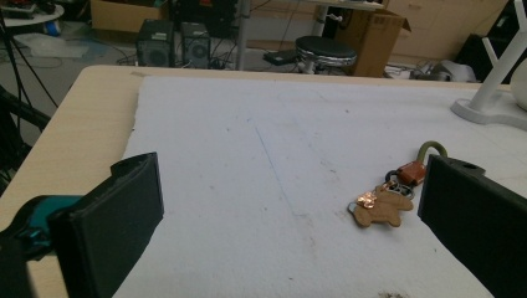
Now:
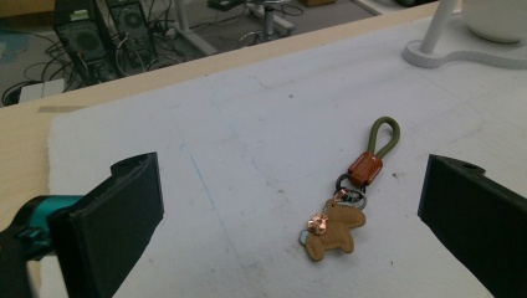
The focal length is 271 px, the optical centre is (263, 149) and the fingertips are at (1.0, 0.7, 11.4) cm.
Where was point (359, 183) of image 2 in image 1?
[407, 182]
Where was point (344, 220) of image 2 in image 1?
[393, 203]
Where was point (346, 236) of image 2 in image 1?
[393, 214]
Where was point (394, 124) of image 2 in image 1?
[442, 150]
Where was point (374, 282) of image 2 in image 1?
[418, 259]
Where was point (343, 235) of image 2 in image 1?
[391, 213]
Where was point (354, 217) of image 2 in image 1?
[402, 203]
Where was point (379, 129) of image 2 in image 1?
[427, 151]
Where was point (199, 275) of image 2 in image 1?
[253, 208]
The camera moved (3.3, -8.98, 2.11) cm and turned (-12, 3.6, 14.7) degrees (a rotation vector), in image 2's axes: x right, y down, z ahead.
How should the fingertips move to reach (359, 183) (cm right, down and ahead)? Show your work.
Same point in image 1: (407, 182)
Lens distortion: small
Without the rotation = (407, 182) rotated by (12, -3.6, -14.7) degrees = (384, 91)
Parallax in y = 91 - 183 = -92 px
Pixels from centre = 91 - 149 = -58 px
Depth = (focal length × move down - pixels from centre × move ahead) / parallax = (271 × (-8.98) - (-58) × 2.11) / (-92) = (-2433.58 - (-122.38)) / (-92) = -2311.2 / (-92) = 25.1 cm
Right of the camera ≈ 8.9 cm
Down from the camera ≈ 3.3 cm
From the fingertips = (right, down, depth) - fingertips = (8.9, 3.3, 25.1) - (1.0, 0.7, 11.4) = (7.9, 2.6, 13.7) cm
Would closing now pinch that exact spot? no
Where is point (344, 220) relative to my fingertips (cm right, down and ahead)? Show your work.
Same point in image 1: (393, 203)
Lens distortion: small
Without the rotation = (393, 203) rotated by (12, -3.6, -14.7) degrees = (374, 114)
Parallax in y = 114 - 220 = -106 px
Pixels from centre = 114 - 149 = -35 px
Depth = (focal length × move down - pixels from centre × move ahead) / parallax = (271 × (-8.98) - (-35) × 2.11) / (-106) = (-2433.58 - (-73.85)) / (-106) = -2359.73 / (-106) = 22.3 cm
Right of the camera = (x - centre x) × depth / focal length = (344 - 263) × 22.3 / 271 = 6.7 cm
Down from the camera = (y - centre y) × depth / focal length = (220 - 149) × 22.3 / 271 = 5.8 cm
From the fingertips = (right, down, depth) - fingertips = (6.7, 5.8, 22.3) - (1.0, 0.7, 11.4) = (5.7, 5.1, 10.9) cm
Would closing now pinch that exact spot? no
